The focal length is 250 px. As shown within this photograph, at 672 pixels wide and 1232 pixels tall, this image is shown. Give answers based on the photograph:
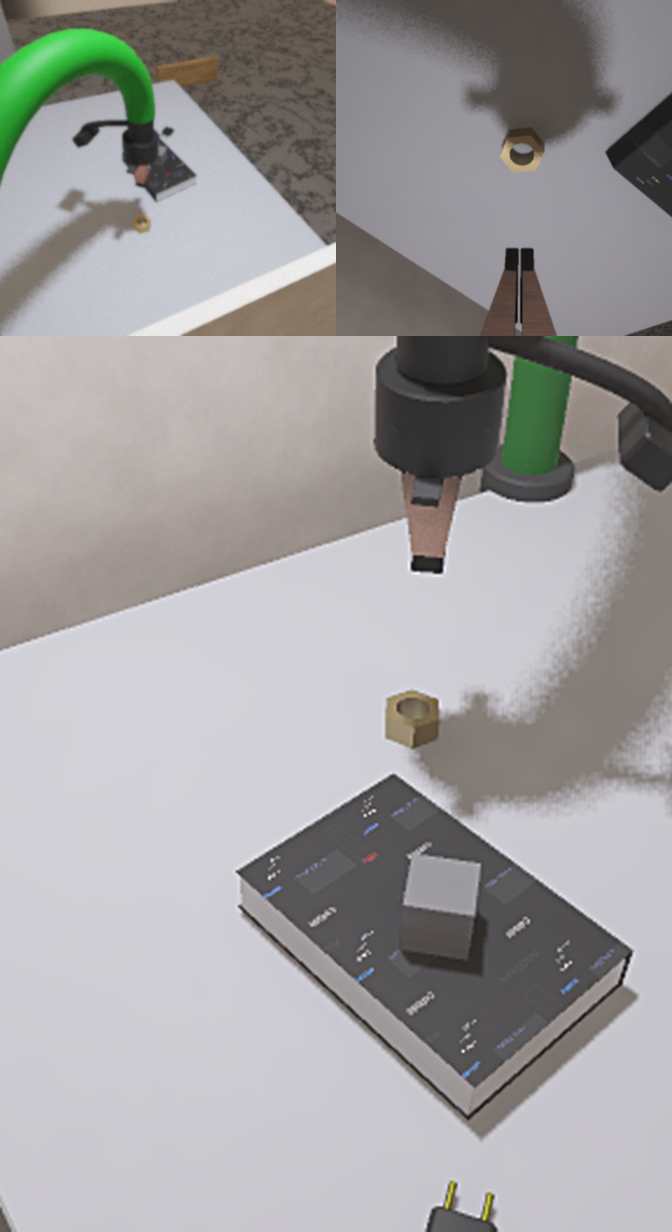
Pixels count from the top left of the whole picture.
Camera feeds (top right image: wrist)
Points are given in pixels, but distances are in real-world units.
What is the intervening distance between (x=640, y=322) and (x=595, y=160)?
32.4 cm

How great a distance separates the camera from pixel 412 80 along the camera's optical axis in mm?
240

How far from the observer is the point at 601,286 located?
0.362m

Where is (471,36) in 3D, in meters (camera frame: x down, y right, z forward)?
(-0.111, -0.027, 0.214)

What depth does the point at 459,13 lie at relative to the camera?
0.677 feet

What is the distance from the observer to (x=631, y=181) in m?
0.229

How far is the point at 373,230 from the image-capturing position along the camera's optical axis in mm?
353

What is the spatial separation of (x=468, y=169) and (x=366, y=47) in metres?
0.145

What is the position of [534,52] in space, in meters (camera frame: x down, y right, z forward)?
(-0.099, 0.026, 0.214)

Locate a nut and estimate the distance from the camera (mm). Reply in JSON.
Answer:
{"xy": [519, 160], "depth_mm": 258}

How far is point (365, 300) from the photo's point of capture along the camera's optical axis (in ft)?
1.293

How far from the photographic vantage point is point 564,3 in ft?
0.634

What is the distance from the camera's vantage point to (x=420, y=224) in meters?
0.337
